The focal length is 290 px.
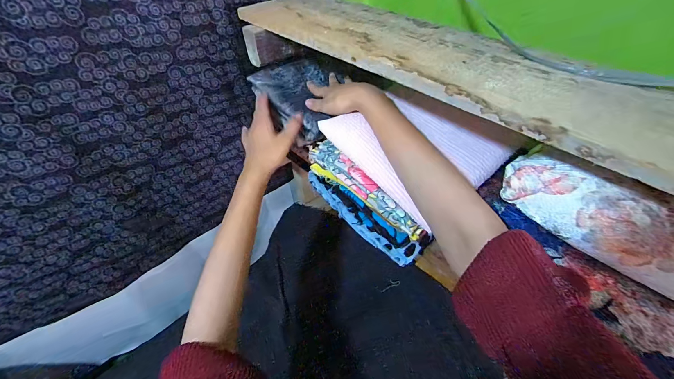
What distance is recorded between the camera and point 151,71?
46.4 centimetres

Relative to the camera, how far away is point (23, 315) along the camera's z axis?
0.505 meters

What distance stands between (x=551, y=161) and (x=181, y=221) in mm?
667

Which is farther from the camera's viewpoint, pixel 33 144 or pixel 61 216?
pixel 61 216

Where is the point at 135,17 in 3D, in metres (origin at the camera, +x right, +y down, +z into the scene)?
(-0.293, -0.250, 0.416)

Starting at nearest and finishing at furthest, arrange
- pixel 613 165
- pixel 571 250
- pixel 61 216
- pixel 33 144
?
pixel 613 165 < pixel 571 250 < pixel 33 144 < pixel 61 216

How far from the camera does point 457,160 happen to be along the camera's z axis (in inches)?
14.56

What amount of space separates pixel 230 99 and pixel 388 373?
0.595 m

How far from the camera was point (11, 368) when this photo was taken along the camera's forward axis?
56.7 cm

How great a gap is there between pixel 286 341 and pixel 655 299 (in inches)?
19.52

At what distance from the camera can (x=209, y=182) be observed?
0.642 metres

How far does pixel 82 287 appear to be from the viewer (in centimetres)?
54.9

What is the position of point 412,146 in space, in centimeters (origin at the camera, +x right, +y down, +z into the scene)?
(8.8, -5.0, 33.2)

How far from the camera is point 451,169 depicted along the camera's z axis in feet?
1.043

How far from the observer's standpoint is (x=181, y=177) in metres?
0.588

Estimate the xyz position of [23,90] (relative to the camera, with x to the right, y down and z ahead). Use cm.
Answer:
(-40.4, -12.8, 36.9)

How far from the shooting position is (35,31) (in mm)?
353

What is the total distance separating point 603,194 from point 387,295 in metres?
0.404

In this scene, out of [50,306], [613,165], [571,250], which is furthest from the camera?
[50,306]

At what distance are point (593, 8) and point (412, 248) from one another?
1.531 feet

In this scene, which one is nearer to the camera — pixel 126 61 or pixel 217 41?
pixel 126 61

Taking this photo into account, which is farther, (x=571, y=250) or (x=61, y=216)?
(x=61, y=216)

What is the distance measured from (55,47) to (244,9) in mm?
256
